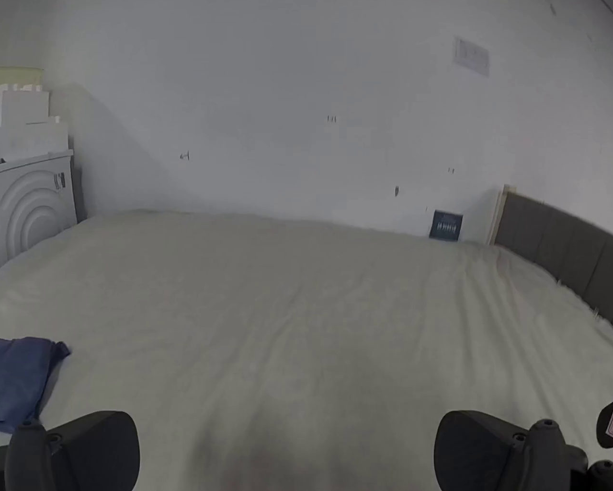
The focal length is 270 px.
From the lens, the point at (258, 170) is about 1.185 m away.
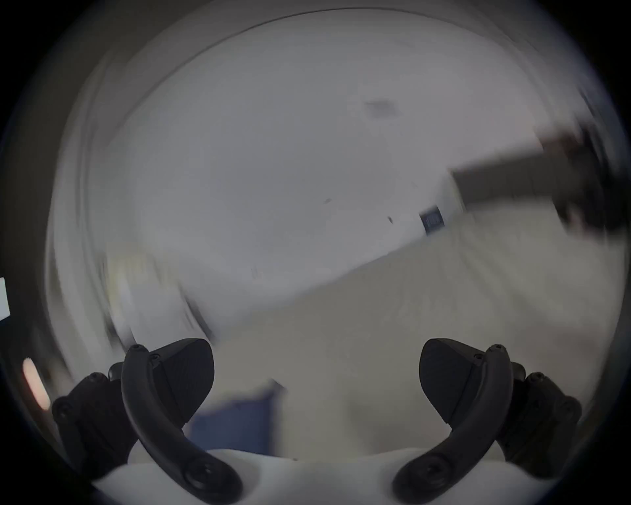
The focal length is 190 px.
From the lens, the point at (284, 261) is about 1.234 m away.
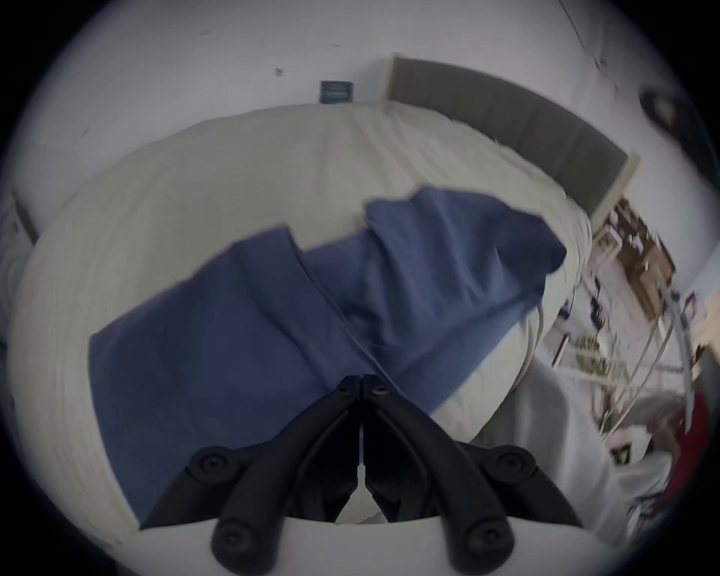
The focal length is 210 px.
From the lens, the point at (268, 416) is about 0.112 m away.
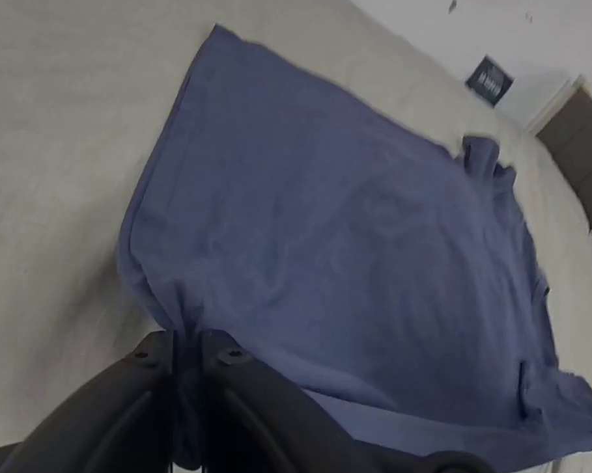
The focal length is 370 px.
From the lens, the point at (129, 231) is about 0.233 m away.
